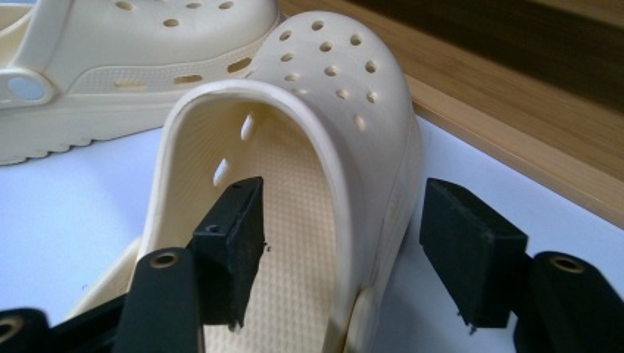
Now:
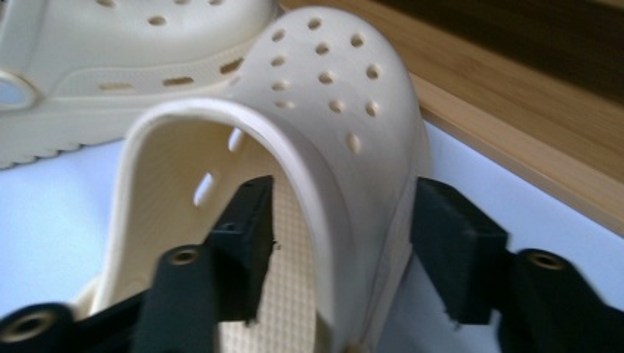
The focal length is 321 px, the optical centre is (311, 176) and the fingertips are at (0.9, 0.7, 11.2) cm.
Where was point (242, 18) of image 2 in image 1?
[249, 21]
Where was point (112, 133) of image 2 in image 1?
[123, 128]
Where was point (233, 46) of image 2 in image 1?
[240, 47]
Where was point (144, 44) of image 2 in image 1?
[159, 44]
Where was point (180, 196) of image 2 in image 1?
[203, 175]
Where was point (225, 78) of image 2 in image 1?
[232, 76]
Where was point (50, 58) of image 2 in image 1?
[71, 56]
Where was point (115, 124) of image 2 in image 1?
[127, 120]
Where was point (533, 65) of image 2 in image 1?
[510, 65]
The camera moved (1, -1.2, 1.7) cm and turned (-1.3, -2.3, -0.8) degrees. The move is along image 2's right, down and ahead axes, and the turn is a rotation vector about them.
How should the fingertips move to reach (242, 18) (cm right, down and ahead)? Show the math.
Match in image 1: (249, 21)
Lens distortion: small
Corrected for the turn = (249, 21) rotated by (1.3, 2.3, 0.8) degrees = (264, 12)
Parallax in x = 264 - 242 = 22 px
Pixels from centre = 264 - 311 = -47 px
Depth = (focal length · move right - pixels from centre · move ahead) / parallax = (321 · 1 - (-47) · 1.7) / 22 = (321 - (-79.9)) / 22 = 400.9 / 22 = 18.2 cm
Right of the camera = (x - centre x) · depth / focal length = (242 - 311) · 18.2 / 321 = -3.9 cm
Down from the camera = (y - centre y) · depth / focal length = (18 - 176) · 18.2 / 321 = -9.0 cm
From the fingertips = (right, down, depth) - fingertips = (-3.9, -9.0, 18.2) - (0.9, 0.7, 11.2) = (-4.8, -9.7, 7.0) cm
Would the fingertips close on that exact spot? no
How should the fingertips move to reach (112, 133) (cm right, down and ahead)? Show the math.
Match in image 1: (123, 128)
Lens distortion: small
Corrected for the turn = (123, 128) rotated by (1.3, 2.3, 0.8) degrees = (140, 119)
Parallax in x = 140 - 112 = 28 px
Pixels from centre = 140 - 311 = -171 px
Depth = (focal length · move right - pixels from centre · move ahead) / parallax = (321 · 1 - (-171) · 1.7) / 28 = (321 - (-290.7)) / 28 = 611.7 / 28 = 21.8 cm
Right of the camera = (x - centre x) · depth / focal length = (112 - 311) · 21.8 / 321 = -13.5 cm
Down from the camera = (y - centre y) · depth / focal length = (133 - 176) · 21.8 / 321 = -2.9 cm
From the fingertips = (right, down, depth) - fingertips = (-13.5, -2.9, 21.8) - (0.9, 0.7, 11.2) = (-14.4, -3.6, 10.6) cm
Would the fingertips close on that exact spot? no
